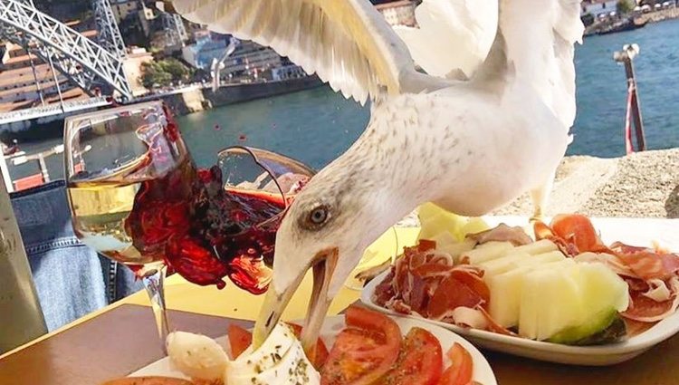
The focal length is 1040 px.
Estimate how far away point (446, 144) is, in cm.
82.0
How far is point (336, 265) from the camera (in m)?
0.746
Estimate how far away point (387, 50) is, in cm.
93.6
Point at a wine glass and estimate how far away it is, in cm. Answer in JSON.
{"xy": [129, 188], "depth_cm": 79.3}
